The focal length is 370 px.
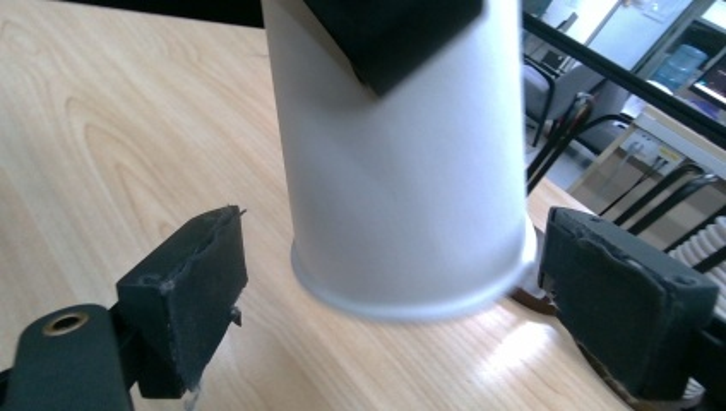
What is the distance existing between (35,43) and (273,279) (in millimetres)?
244

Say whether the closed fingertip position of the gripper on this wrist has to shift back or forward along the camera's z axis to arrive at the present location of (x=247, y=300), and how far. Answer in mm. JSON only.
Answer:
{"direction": "forward", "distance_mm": 66}

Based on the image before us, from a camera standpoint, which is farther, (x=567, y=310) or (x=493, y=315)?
(x=493, y=315)

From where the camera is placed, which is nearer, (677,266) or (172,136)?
(677,266)

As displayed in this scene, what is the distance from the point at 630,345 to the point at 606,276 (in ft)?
0.041

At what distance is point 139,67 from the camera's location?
11.38 inches

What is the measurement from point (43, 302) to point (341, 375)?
0.123m

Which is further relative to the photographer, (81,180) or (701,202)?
(701,202)

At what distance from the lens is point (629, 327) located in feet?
0.221

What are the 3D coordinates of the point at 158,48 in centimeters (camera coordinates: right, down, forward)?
(-17.8, -13.7, 32.3)

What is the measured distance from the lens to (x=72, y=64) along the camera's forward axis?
0.258m

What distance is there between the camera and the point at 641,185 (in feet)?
4.321

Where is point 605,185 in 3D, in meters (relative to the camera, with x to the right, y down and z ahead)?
(0.913, -0.073, 1.389)

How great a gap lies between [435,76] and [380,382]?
0.154 meters

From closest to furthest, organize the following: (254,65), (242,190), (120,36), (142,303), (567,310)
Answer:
(142,303)
(567,310)
(242,190)
(120,36)
(254,65)

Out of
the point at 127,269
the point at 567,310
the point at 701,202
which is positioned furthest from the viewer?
the point at 701,202

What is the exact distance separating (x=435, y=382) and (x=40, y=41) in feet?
1.125

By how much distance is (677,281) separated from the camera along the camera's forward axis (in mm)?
62

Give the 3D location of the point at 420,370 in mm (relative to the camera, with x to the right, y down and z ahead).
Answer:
(30, 85, 190)

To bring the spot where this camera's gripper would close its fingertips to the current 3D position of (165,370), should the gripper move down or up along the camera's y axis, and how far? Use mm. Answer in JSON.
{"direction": "down", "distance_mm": 22}

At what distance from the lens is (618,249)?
0.072 m

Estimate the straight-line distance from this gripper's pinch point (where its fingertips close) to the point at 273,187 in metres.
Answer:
0.154

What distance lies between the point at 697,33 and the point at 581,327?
4926mm

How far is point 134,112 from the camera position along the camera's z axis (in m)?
0.247

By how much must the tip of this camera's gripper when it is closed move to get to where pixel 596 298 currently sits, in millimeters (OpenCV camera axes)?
(38, 12, -38)

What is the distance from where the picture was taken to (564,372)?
235mm

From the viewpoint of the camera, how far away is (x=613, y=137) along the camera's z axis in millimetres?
3028
